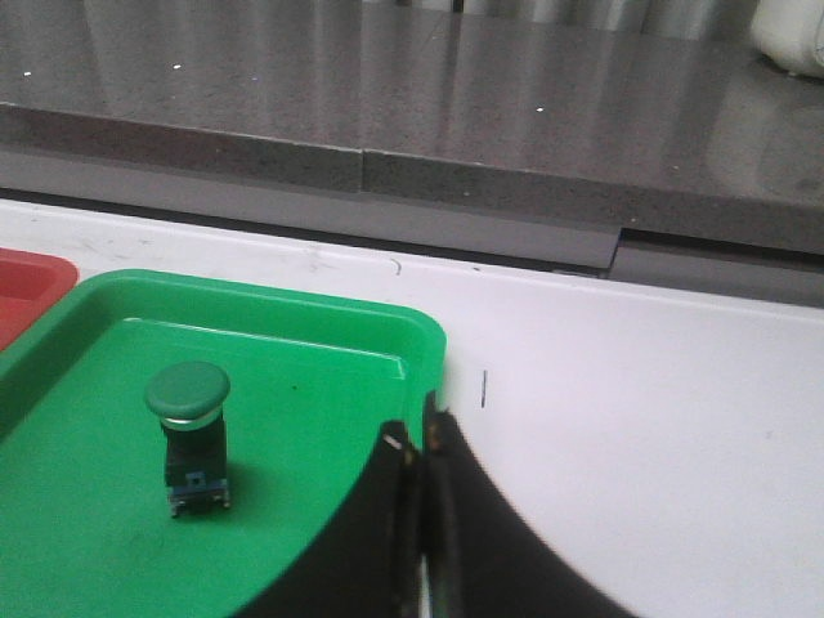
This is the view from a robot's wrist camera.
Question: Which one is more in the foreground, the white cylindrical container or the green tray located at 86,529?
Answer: the green tray

